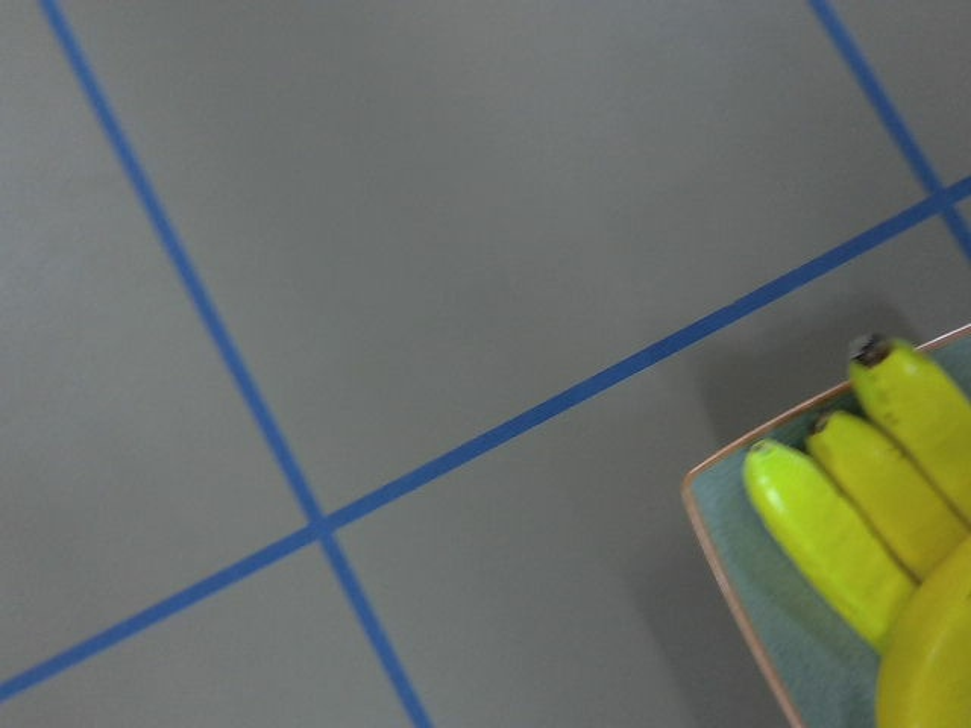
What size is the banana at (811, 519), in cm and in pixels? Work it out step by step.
True size ≈ 10.9 cm
Edges: (753, 447), (894, 621)
Apparent size = sqrt((894 - 753)^2 + (621 - 447)^2) = 224 px
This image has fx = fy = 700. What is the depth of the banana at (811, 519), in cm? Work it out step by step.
Distance from the camera = focal length * true size / apparent size = 700 * 10.9 / 224 = 34.1 cm
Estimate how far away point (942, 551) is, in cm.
32.6
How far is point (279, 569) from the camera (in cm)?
41.1
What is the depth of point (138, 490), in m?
0.417
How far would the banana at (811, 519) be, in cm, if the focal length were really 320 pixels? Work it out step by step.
Distance from the camera = focal length * true size / apparent size = 320 * 10.9 / 224 = 15.6 cm
